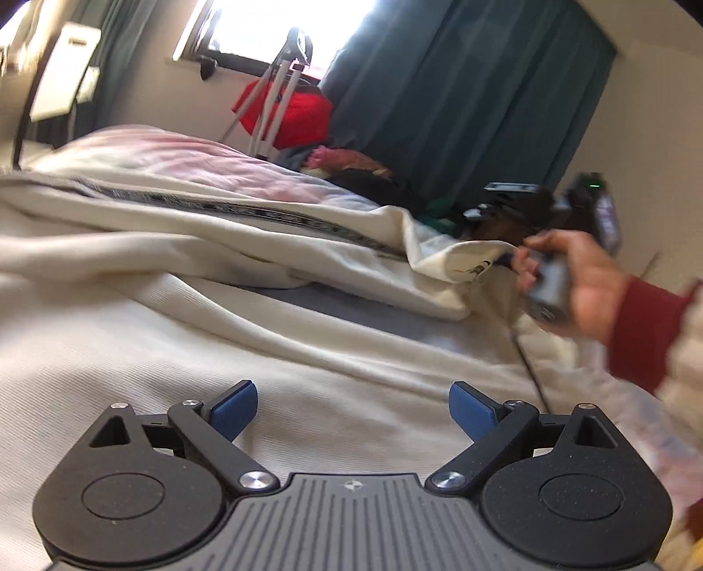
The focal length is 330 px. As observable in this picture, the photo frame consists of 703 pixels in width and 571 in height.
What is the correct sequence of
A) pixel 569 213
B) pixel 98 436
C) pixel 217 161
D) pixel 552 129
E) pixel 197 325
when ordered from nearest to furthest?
1. pixel 98 436
2. pixel 197 325
3. pixel 569 213
4. pixel 217 161
5. pixel 552 129

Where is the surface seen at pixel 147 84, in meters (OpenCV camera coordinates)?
(-1.049, -1.125, 1.128)

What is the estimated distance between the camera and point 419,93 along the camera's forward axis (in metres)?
1.375

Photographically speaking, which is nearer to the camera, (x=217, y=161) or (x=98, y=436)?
(x=98, y=436)

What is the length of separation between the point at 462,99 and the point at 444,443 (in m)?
1.760

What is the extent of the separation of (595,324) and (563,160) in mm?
2062

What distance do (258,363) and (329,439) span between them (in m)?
0.064

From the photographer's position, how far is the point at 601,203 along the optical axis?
0.259 meters

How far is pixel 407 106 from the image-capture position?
1.409 m

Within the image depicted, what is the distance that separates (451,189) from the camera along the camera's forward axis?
5.558 feet

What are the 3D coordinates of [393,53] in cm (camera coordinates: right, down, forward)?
(18.8, -121.3, 122.6)

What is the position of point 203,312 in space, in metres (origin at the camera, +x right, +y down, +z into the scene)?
(-0.098, 0.004, 0.199)

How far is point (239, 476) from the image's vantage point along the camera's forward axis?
0.061 metres

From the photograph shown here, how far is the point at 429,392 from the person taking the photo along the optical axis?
0.250m

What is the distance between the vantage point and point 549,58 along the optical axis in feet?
4.114

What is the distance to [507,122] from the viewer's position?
1509 mm

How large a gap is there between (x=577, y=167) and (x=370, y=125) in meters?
1.338

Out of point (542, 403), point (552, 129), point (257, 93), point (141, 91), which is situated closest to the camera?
point (542, 403)

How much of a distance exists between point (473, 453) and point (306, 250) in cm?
25.6

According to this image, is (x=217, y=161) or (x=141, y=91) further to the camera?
(x=141, y=91)

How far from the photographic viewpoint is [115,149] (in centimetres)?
36.0

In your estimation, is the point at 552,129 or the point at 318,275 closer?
the point at 318,275

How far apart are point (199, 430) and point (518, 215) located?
0.374 meters
